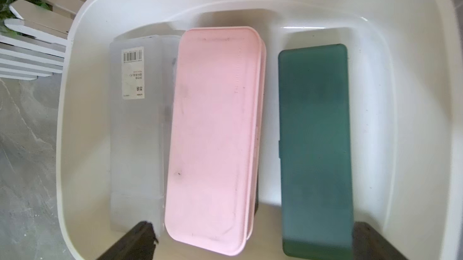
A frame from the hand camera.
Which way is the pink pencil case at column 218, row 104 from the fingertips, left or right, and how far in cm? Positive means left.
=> +3.0
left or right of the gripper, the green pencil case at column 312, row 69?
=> right
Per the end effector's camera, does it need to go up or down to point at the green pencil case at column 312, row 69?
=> up
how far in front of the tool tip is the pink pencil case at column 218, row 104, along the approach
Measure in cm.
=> 13.0
